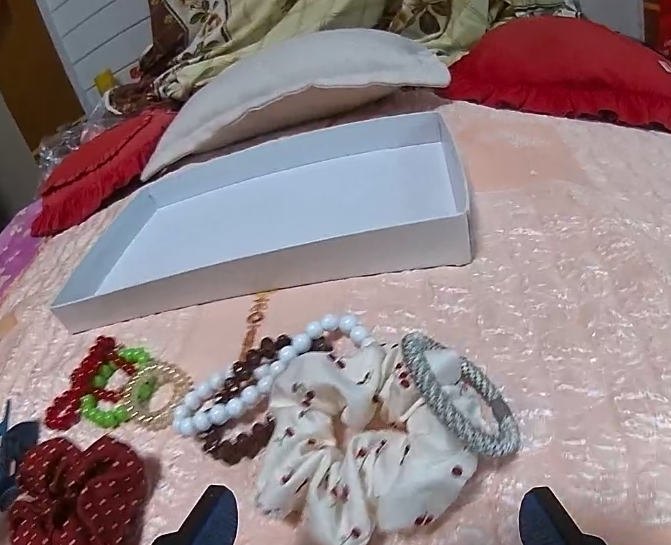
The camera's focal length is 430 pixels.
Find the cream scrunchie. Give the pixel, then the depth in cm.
<360, 463>, 12.9 cm
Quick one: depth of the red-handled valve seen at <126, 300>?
I don't see a red-handled valve.
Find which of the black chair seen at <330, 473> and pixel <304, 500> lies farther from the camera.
I can't find the black chair in this picture.
